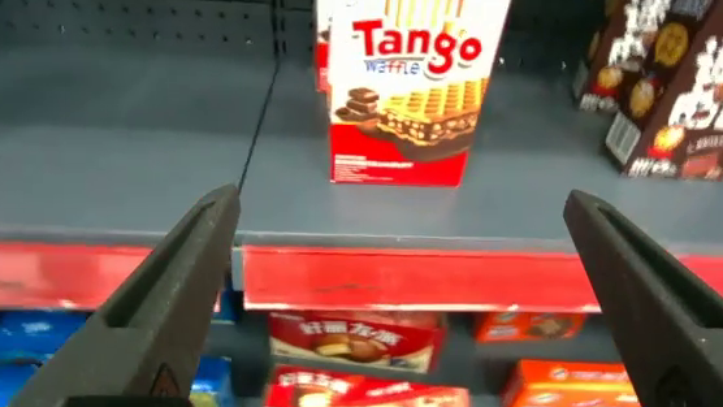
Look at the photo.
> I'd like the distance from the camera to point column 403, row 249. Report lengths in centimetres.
Roughly 27.5 centimetres from the viewpoint.
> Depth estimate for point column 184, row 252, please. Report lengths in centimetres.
The depth is 9.5 centimetres.
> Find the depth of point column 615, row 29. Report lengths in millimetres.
About 393 millimetres from the camera.
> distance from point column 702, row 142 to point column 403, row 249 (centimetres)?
Around 25.4 centimetres.
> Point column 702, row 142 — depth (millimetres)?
Roughly 319 millimetres from the viewpoint.
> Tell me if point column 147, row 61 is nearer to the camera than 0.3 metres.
No
